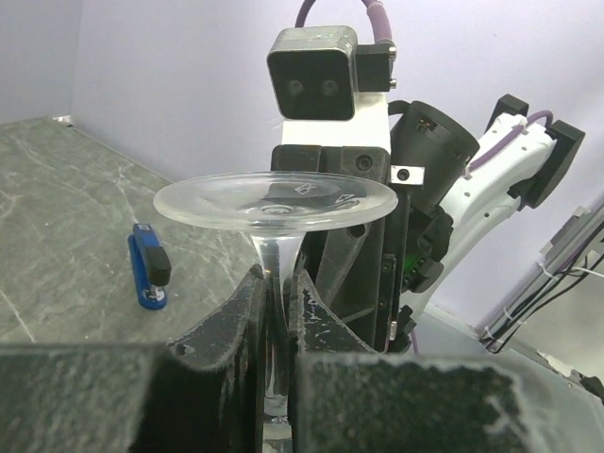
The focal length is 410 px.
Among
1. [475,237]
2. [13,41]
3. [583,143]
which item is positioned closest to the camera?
[475,237]

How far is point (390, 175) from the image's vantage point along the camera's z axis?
0.202 m

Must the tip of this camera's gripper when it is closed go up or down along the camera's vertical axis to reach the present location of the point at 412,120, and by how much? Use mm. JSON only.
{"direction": "up", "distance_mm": 87}

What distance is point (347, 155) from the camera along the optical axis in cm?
19.9

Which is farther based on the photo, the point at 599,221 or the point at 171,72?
the point at 171,72

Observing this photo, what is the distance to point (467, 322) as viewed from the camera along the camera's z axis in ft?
2.637

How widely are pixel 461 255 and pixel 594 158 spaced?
33.1cm

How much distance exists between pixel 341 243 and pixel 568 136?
36.4cm

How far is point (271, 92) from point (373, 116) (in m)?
0.570

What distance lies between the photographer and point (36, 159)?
0.709 m

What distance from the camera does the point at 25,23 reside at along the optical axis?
0.698m

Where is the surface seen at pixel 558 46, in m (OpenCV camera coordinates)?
(0.370, -0.260, 0.585)

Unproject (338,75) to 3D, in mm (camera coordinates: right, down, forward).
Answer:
(18, -73, 197)

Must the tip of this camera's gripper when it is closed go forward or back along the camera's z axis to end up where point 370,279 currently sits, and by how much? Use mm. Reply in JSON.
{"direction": "forward", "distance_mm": 42}

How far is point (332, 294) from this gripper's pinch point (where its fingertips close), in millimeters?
33

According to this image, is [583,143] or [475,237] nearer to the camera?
[475,237]

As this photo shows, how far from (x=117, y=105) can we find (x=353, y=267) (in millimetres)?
824

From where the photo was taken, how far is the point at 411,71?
2.154ft

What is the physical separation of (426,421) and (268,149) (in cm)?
77.8

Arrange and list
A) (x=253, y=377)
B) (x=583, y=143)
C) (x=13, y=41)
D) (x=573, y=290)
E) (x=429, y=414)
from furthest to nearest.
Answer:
(x=573, y=290), (x=13, y=41), (x=583, y=143), (x=253, y=377), (x=429, y=414)

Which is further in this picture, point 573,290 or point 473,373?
point 573,290

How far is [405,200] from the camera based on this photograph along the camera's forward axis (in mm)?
207

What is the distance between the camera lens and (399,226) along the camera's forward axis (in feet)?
0.675

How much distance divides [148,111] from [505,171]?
69.9cm

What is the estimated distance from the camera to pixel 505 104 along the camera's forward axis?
1.446 ft

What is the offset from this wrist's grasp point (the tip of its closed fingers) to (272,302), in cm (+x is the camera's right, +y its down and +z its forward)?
(-0.3, 0.6, -2.1)

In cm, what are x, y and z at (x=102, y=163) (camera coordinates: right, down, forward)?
(-38.4, -12.1, 77.9)
